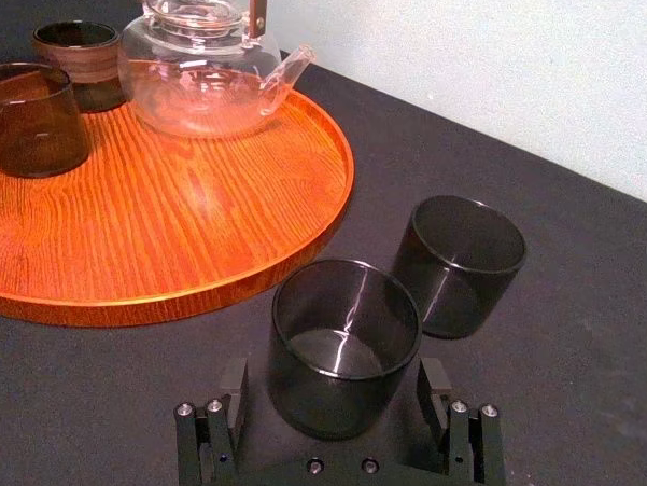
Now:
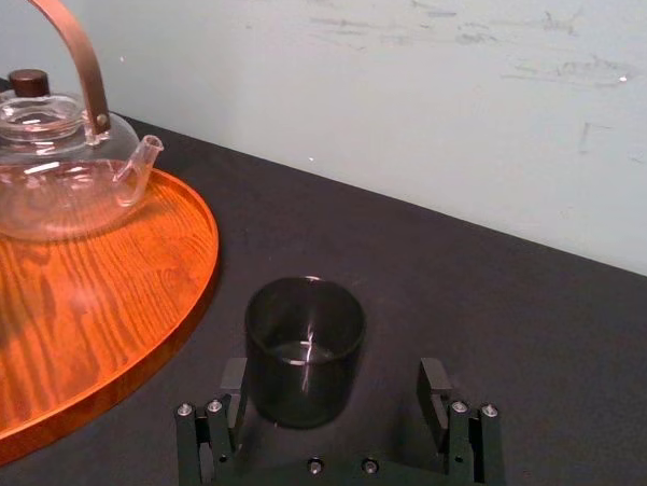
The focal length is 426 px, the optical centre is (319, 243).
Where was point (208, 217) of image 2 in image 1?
[339, 137]
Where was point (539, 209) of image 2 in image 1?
out of view
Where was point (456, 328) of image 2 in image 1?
[586, 276]
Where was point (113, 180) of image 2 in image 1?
[260, 86]
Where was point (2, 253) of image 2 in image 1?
[151, 143]
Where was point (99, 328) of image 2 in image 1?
[247, 221]
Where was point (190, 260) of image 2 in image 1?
[322, 174]
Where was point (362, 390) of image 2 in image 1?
[495, 315]
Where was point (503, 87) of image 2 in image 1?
out of view
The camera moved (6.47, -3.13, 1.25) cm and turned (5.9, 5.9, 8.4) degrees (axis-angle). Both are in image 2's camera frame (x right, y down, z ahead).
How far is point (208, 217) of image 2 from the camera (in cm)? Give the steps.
In image 1: (339, 137)
Lens distortion: small
Without the rotation = (339, 137) rotated by (-5.9, -5.9, -8.4) degrees = (283, 184)
Shift in x = 283 - 208 = 75 px
Pixels from centre = 283 - 319 = -36 px
Depth = (focal length * move right - pixels from centre * move ahead) / shift = (426 * 6.47 - (-36) * 1.25) / 75 = (2756.22 - (-45)) / 75 = 2801.22 / 75 = 37.3 cm
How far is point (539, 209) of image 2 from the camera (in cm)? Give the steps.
In image 1: out of view, so can't triangulate
Depth by eye ~ 39.8 cm
